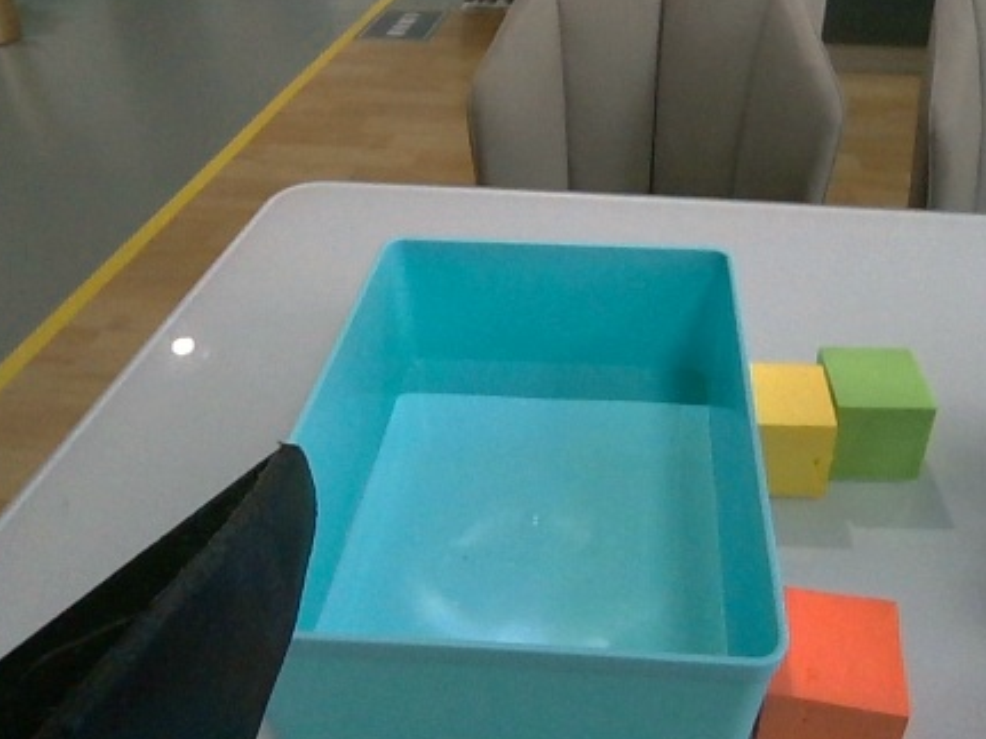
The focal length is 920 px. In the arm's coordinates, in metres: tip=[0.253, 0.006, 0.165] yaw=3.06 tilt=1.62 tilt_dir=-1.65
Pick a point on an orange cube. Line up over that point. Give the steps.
Orange cube: pixel (833, 714)
Where the gripper would land: below the image
Gap right in the image ≈ 0.105 m
Gap up in the image ≈ 0.184 m
Image right, in the arm's axes = (cos(yaw), sin(yaw)) = (cos(3.06), sin(3.06)) = (-0.997, 0.082)
Image up, in the arm's axes = (-sin(yaw), cos(yaw)) = (-0.082, -0.997)
Move = gap right * image right + gap up * image up = 0.105 * (-0.997, 0.082) + 0.184 * (-0.082, -0.997) = (-0.120, -0.175) m
Goal = tip + move = (0.253, 0.006) + (-0.120, -0.175) = (0.133, -0.169) m
Distance to move = sqrt((-0.120)^2 + (-0.175)^2) = 0.212 m
Lined up already (within 0.02 m)? 0.212 >= 0.02, so no
